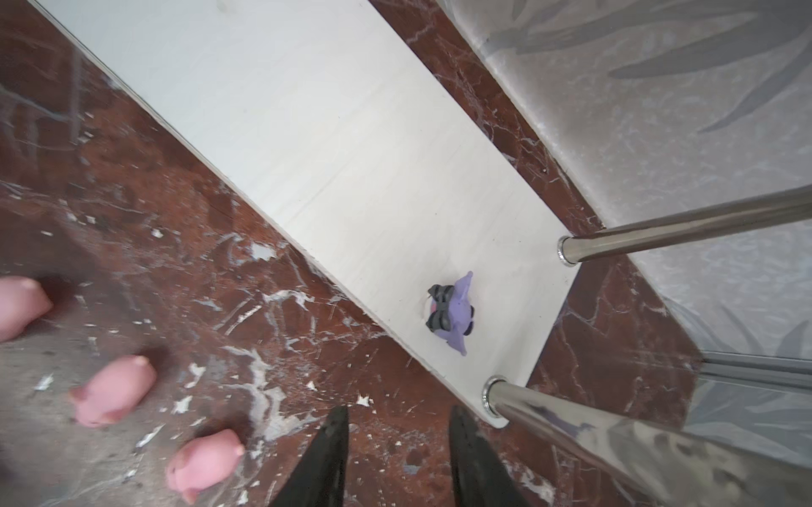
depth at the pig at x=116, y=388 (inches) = 7.5
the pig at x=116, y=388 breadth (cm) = 3.2
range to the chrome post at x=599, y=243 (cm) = 26.1
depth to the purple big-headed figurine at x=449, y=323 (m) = 0.209
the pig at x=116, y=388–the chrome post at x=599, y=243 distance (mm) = 389
